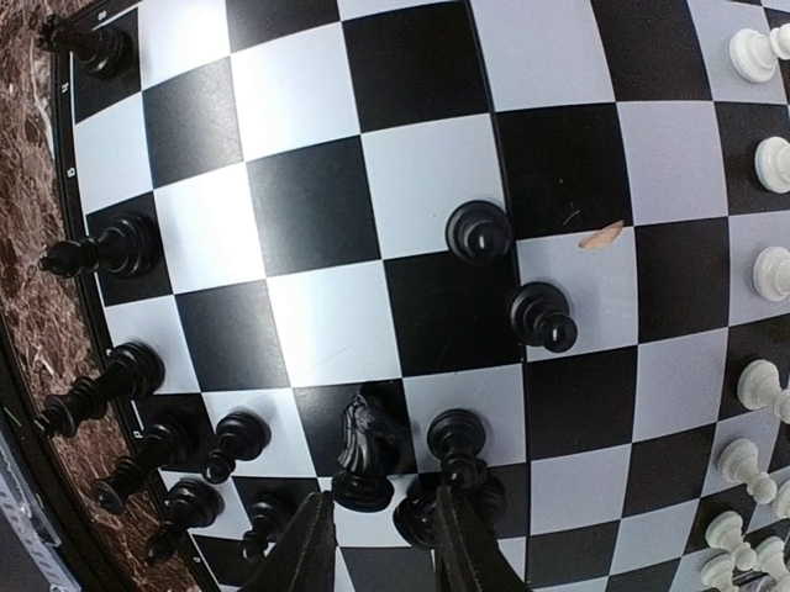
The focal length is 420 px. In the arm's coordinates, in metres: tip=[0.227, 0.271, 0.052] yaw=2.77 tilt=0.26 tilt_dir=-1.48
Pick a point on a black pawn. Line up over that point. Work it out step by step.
Black pawn: at (541, 321)
Spot straight below the gripper: (389, 487)
Offset right in the image ≈ 0.033 m
Offset up in the image ≈ 0.047 m
Image right, in the arm's axes = (cos(yaw), sin(yaw)) = (cos(2.77), sin(2.77)) = (-0.932, 0.363)
Image up, in the arm's axes = (-sin(yaw), cos(yaw)) = (-0.363, -0.932)
Move = offset right × image right + offset up × image up = 0.033 × (-0.932, 0.363) + 0.047 × (-0.363, -0.932) = (-0.048, -0.032) m
Goal = tip + move = (0.227, 0.271) + (-0.048, -0.032) = (0.179, 0.239) m
Distance to move = √((-0.048)² + (-0.032)²) = 0.058 m
Lined up already (within 0.02 m)? 0.058 ≥ 0.02, so no
